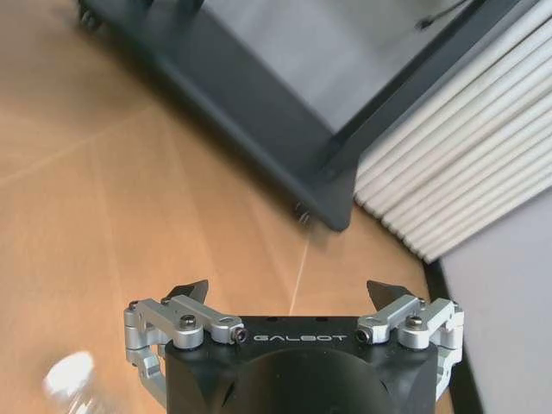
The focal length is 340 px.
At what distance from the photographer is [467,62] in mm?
757

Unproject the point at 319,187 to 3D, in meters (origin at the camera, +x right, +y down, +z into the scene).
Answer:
(0.096, -0.047, 0.687)

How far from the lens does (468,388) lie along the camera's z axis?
0.694 m

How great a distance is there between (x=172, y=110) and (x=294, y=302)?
17.23 inches

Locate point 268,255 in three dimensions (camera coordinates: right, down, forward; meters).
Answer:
(-0.006, 0.080, 0.600)

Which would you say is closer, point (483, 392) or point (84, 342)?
point (84, 342)

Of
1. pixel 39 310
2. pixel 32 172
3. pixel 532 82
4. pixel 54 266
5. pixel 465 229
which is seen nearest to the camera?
pixel 39 310

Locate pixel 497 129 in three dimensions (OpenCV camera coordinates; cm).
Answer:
(53.3, -19.2, 79.3)

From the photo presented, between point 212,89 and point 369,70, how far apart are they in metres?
0.502

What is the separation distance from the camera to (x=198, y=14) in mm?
833

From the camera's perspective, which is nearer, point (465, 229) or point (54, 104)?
point (54, 104)

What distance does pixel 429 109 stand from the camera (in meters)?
0.813

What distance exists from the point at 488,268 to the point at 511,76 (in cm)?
45.8

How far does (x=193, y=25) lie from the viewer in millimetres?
771

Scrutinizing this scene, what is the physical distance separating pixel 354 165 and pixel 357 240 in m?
0.200

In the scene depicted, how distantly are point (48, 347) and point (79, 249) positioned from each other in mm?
112

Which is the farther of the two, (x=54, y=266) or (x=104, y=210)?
(x=104, y=210)

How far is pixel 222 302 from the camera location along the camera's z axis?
47.5 centimetres

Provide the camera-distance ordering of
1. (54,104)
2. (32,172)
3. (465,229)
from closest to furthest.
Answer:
(32,172) < (54,104) < (465,229)

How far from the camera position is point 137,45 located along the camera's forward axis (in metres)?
0.580

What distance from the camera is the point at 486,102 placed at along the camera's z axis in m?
0.764

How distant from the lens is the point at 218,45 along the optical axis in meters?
0.797

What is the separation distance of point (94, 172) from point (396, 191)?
0.741 metres
